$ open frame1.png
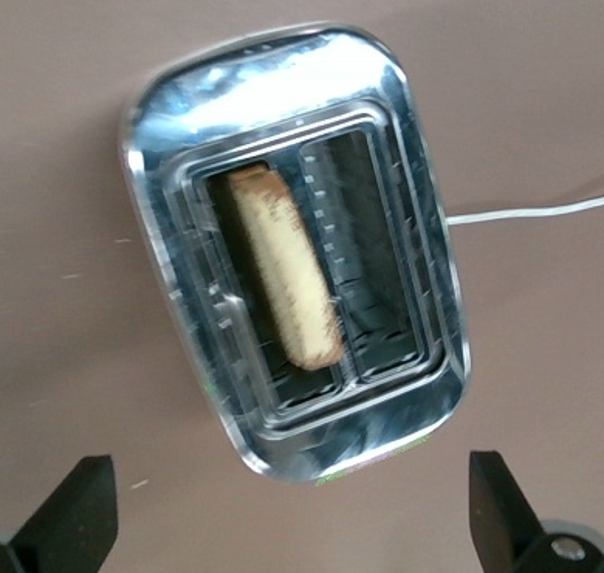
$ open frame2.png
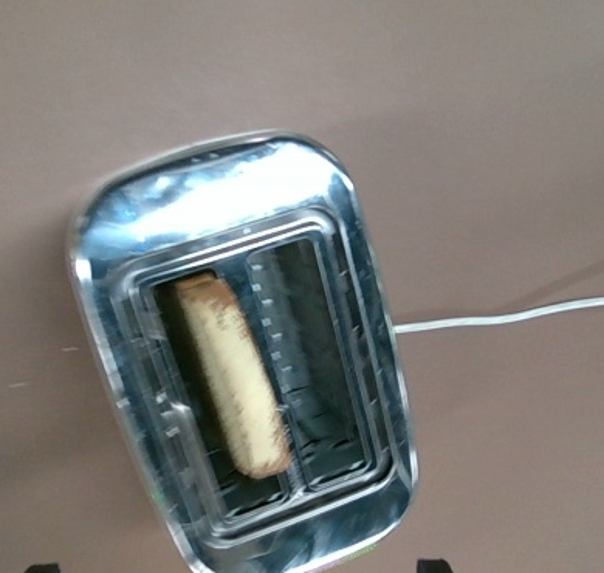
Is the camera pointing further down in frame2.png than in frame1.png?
no
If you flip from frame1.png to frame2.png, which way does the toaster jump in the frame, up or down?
down
